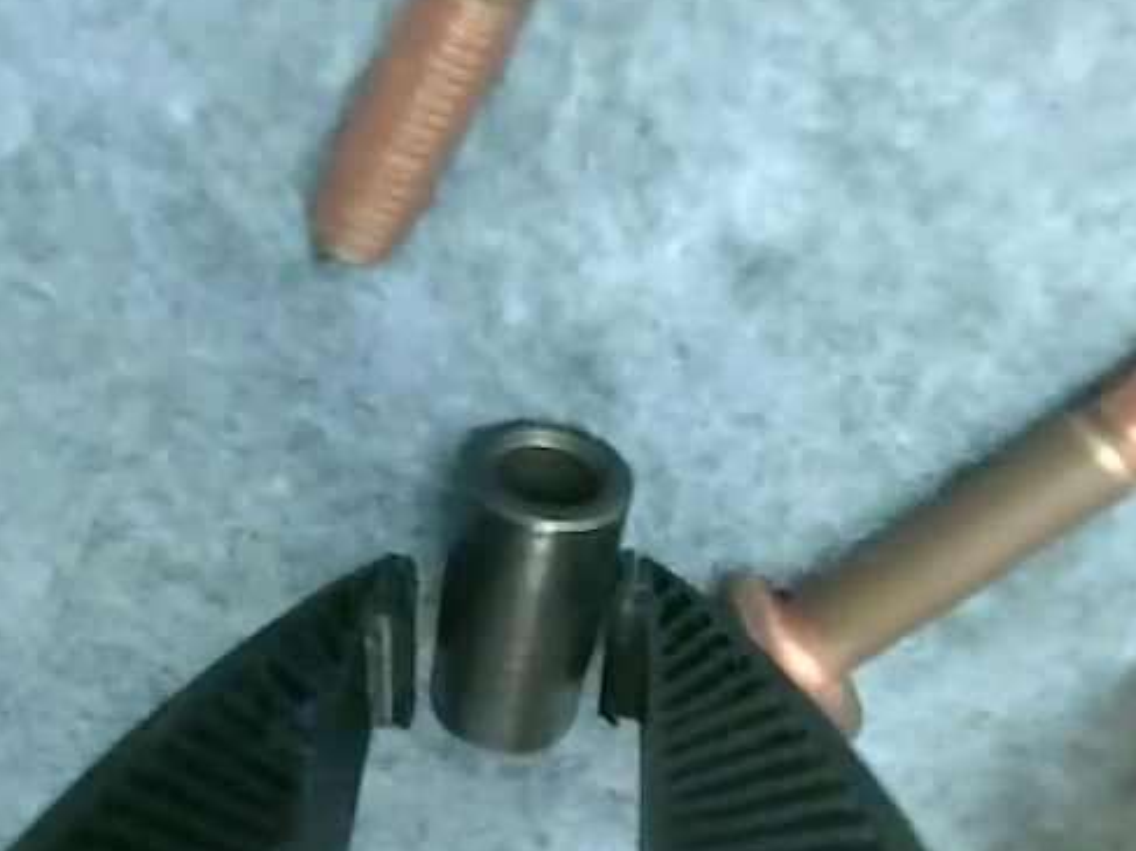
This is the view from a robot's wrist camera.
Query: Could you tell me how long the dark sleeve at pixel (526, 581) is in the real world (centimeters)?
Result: 4
